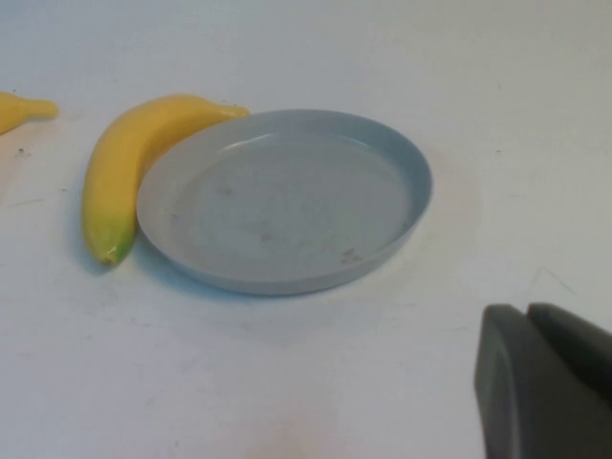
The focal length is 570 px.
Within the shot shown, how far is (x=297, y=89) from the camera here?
0.500 m

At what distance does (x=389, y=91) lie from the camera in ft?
1.607

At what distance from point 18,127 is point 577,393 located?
0.480 metres

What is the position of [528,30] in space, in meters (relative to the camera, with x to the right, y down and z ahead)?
(0.229, -0.205, 0.578)

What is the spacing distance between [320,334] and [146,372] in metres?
0.086

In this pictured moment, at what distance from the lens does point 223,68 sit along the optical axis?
0.539 meters

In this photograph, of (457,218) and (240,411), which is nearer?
(240,411)

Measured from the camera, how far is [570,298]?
0.299 metres

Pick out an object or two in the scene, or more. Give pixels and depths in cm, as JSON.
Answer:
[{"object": "grey plate", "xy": [287, 200], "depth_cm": 37.3}, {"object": "banana", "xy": [123, 163], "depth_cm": 36.9}]

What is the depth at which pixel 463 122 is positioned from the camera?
44.3cm

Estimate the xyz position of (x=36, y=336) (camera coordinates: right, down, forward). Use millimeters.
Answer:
(-134, 51, 297)

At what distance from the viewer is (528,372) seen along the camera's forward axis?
87mm

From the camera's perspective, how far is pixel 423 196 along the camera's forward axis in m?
0.353

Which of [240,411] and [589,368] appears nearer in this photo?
[589,368]

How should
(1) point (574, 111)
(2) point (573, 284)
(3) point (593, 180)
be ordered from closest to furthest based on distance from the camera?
(2) point (573, 284) < (3) point (593, 180) < (1) point (574, 111)

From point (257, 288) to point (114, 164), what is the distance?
5.33 inches

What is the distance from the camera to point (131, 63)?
1.826 ft

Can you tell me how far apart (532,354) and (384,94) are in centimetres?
41.8
